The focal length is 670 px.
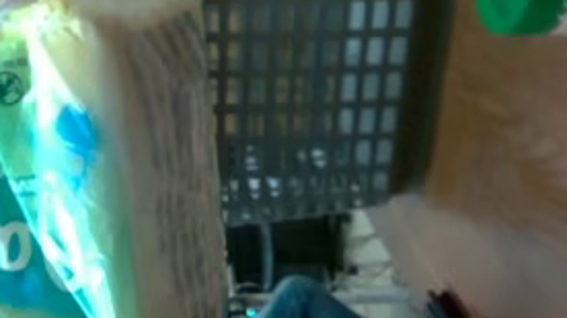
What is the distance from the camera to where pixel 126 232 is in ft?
0.264

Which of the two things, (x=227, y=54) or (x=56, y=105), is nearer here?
(x=56, y=105)

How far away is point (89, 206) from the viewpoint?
7.9 centimetres

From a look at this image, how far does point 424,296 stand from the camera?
29.72 inches

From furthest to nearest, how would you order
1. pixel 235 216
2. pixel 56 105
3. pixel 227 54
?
pixel 235 216
pixel 227 54
pixel 56 105

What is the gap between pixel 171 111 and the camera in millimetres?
85

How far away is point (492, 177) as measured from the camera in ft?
1.981

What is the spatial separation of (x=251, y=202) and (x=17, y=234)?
0.609m

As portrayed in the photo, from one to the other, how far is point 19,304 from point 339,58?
584 millimetres

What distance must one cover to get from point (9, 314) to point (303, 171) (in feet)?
1.999

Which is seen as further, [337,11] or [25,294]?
[337,11]

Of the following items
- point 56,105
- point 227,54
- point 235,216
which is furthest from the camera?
point 235,216

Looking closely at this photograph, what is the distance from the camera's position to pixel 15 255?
9.6cm

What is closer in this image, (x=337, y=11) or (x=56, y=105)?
(x=56, y=105)

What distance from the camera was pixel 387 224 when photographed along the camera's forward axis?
0.871 m

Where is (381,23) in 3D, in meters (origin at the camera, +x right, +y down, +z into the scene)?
(0.089, -0.129, 0.657)

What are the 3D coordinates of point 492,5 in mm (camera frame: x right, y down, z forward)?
(119, -91, 417)

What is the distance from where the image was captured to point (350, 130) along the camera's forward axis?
2.290 ft

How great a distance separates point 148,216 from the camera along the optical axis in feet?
0.271

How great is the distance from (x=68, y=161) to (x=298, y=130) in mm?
606

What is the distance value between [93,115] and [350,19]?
0.591 meters

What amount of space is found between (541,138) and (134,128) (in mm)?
494

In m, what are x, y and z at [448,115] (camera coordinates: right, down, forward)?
(0.156, -0.043, 0.689)
